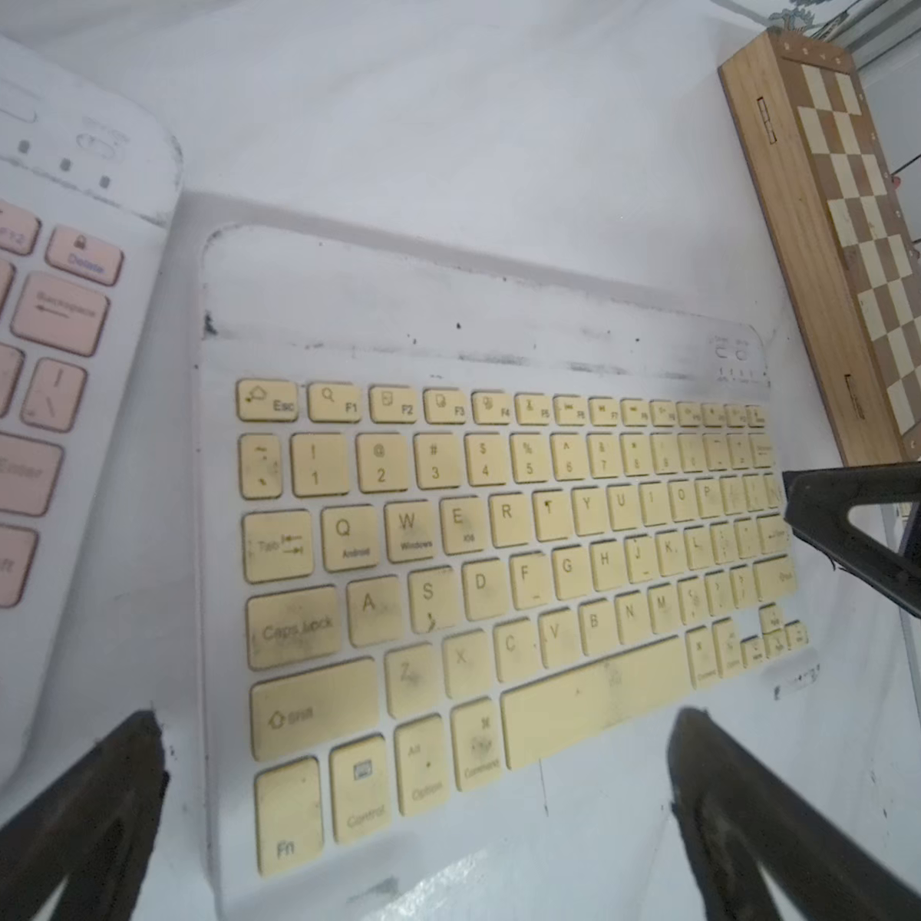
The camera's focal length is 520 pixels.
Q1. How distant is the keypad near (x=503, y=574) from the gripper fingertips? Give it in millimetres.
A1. About 59 millimetres from the keypad near (x=503, y=574).

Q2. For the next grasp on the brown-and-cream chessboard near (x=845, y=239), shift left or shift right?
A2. I'm going with right.

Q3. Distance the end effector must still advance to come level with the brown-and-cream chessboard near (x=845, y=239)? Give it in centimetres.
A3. Approx. 24.4 centimetres.

